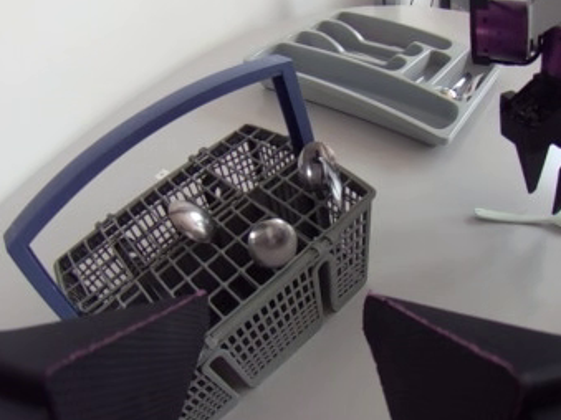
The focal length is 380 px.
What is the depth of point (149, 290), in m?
0.234
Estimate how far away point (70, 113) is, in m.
0.615
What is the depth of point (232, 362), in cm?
23.6
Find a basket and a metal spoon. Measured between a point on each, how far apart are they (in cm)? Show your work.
Basket: at (134, 263), depth ≈ 24.7 cm
Metal spoon: at (191, 219), depth ≈ 23.4 cm
Gap across the image ≈ 5.6 cm
Depth gap = 24.7 − 23.4 = 1.3 cm
Distance = √(gap across the image² + depth gap²) = √(5.6² + 1.3²) = 5.7 cm
